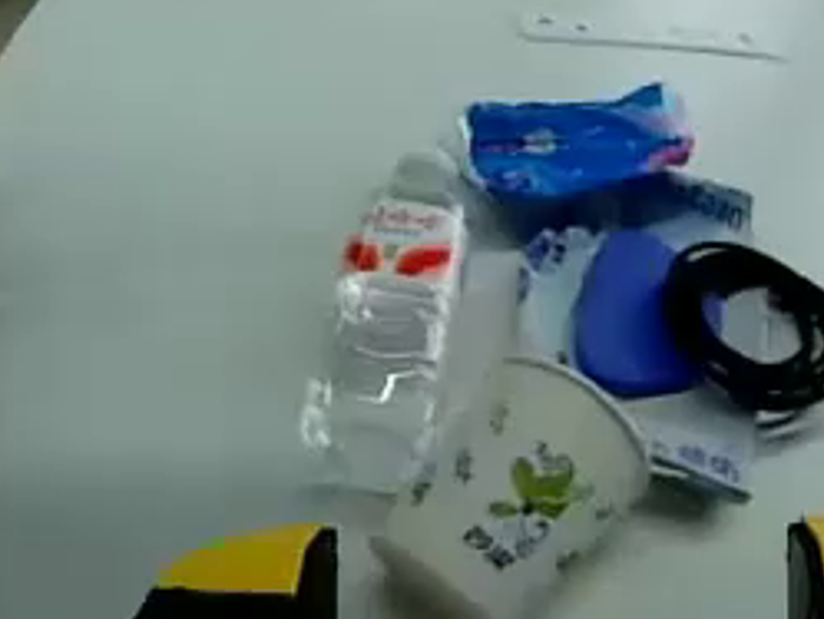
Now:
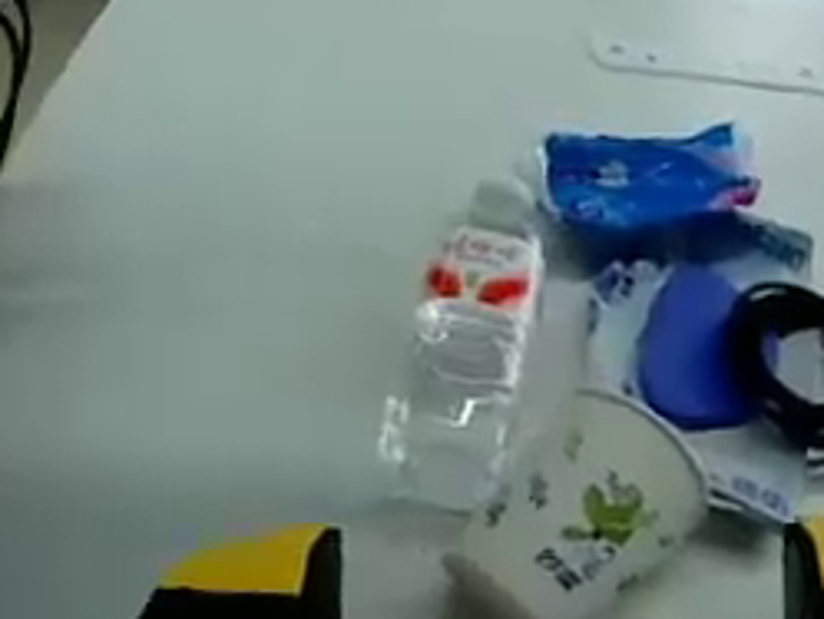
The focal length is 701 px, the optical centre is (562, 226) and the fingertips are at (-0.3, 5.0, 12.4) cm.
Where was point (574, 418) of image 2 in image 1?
[500, 389]
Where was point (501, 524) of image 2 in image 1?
[426, 503]
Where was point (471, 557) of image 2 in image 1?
[397, 540]
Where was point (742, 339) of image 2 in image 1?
[682, 301]
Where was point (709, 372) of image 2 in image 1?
[648, 336]
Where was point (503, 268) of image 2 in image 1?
[422, 238]
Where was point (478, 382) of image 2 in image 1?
[399, 356]
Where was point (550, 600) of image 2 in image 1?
[483, 581]
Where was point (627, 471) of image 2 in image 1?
[557, 441]
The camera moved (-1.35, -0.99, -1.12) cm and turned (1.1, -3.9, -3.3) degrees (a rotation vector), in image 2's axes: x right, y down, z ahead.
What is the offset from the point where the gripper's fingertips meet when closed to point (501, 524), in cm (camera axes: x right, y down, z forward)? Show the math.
In image 1: (426, 503)
Lens distortion: too large to triangulate
Depth by eye ≈ 21.2 cm
Right of the camera ≈ -2.0 cm
Down from the camera ≈ 9.6 cm
Offset = (right, down, depth) - fingertips = (-2.0, 9.6, 21.2) - (-0.3, 5.0, 12.4) = (-1.7, 4.6, 8.8) cm
Is that point where the fingertips would close? no
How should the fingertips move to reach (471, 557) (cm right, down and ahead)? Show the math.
In image 1: (397, 540)
Lens distortion: too large to triangulate
Depth by eye ≈ 20.7 cm
Right of the camera ≈ -2.9 cm
Down from the camera ≈ 10.7 cm
Offset = (right, down, depth) - fingertips = (-2.9, 10.7, 20.7) - (-0.3, 5.0, 12.4) = (-2.6, 5.7, 8.3) cm
Is that point where the fingertips would close? no
